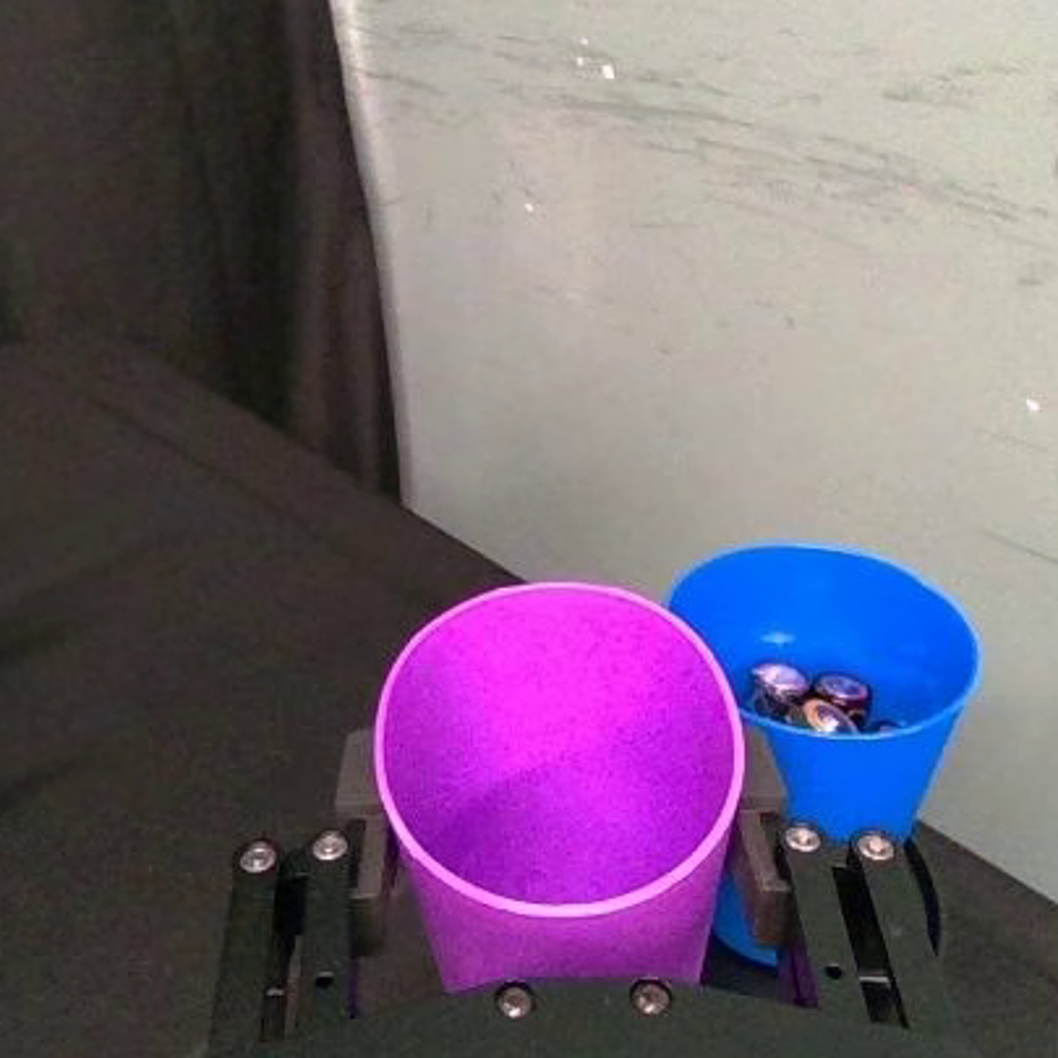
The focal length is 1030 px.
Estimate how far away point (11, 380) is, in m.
0.727
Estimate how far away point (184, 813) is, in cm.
39.7
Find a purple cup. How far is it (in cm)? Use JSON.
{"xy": [555, 732], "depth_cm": 17.3}
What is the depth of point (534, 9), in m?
0.723
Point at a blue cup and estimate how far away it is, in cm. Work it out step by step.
Location: (824, 609)
Opposite edges: (779, 546), (923, 798)
Apparent span = sqrt((923 - 779)^2 + (798 - 546)^2) = 290 px
Actual span ≈ 6.1 cm
Depth = focal length * actual span / apparent span = 1030 * 6.1 / 290 = 21.7 cm
